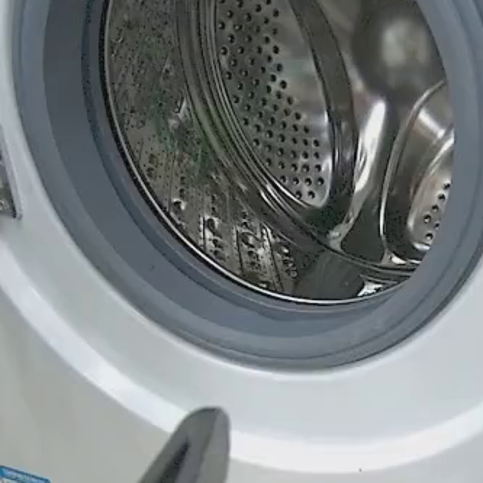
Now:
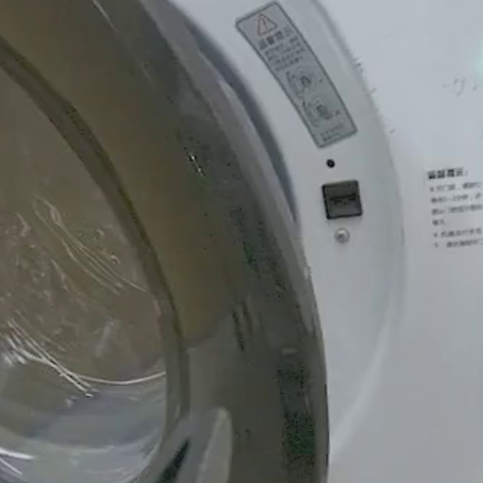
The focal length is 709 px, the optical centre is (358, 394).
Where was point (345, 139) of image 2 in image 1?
out of view
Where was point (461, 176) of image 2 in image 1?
out of view
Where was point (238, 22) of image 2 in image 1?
out of view
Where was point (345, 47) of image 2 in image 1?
out of view
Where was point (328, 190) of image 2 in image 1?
out of view
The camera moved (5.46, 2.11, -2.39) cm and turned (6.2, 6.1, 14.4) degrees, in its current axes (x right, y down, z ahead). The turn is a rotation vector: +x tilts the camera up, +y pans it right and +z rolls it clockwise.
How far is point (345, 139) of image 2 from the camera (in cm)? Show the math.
Same point in image 1: out of view, so can't triangulate
Depth ≈ 41.4 cm
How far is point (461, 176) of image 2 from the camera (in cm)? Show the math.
Same point in image 1: out of view, so can't triangulate
Depth ≈ 39.7 cm
